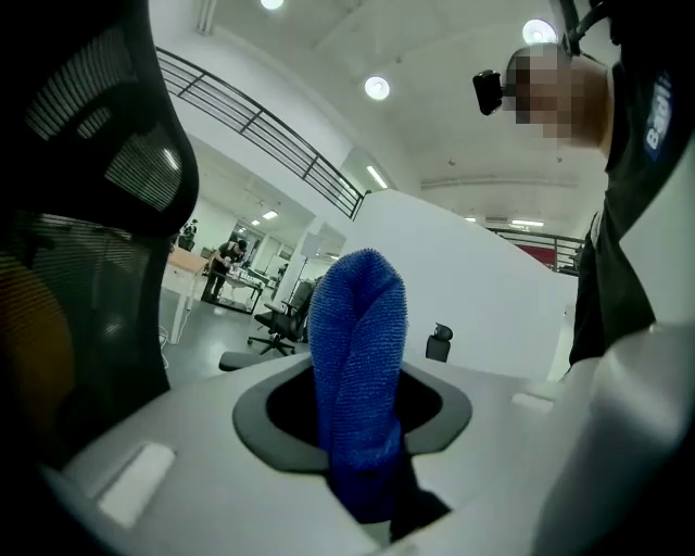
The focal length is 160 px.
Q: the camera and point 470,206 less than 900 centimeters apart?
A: Yes.
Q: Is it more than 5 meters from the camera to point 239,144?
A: No.
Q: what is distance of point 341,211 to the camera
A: About 374.0 centimeters.
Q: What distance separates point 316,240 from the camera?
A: 266.4 centimeters, roughly.
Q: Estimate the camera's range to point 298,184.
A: Roughly 297.1 centimeters.
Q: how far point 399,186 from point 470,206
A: It comes to 316.2 centimeters.
